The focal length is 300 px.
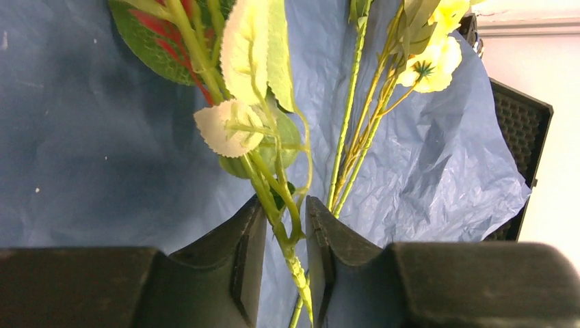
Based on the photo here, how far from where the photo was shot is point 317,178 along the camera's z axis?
0.246m

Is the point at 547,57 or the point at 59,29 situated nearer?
the point at 59,29

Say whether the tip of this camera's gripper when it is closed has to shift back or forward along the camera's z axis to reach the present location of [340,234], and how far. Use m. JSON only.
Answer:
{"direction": "back", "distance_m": 0.057}

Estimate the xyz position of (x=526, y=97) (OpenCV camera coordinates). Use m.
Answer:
(0.481, -0.137, 0.594)

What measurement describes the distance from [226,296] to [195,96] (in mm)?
97

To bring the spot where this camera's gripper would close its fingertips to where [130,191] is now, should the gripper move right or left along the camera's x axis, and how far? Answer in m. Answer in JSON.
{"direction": "left", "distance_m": 0.059}

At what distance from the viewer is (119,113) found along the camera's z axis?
0.106 m

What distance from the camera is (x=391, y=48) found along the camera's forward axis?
0.781 ft

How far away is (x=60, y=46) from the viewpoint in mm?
88

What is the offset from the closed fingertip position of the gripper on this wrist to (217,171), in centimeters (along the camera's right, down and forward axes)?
(-3.4, -1.5, 0.3)

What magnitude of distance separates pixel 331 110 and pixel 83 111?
17.8 centimetres

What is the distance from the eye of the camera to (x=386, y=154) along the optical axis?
0.340 meters

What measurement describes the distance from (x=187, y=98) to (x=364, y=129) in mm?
187

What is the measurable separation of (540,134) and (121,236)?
2.583ft

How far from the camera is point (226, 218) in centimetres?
16.4

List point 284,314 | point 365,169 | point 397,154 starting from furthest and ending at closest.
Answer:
point 397,154, point 365,169, point 284,314

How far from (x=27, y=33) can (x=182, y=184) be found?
7.4 centimetres

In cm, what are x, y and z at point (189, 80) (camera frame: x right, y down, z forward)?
(-3.7, -3.1, 10.8)

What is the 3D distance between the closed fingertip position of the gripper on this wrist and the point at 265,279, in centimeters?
9.1

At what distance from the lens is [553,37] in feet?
2.217

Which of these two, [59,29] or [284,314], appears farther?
[284,314]

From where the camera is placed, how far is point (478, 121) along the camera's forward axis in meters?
0.381

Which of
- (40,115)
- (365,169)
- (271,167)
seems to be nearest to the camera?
(40,115)

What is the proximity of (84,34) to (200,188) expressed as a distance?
7.7 centimetres

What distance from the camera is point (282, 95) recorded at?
0.118 meters

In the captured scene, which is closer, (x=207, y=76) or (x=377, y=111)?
(x=207, y=76)

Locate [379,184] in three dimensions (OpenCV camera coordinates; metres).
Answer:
(0.103, 0.023, 0.341)
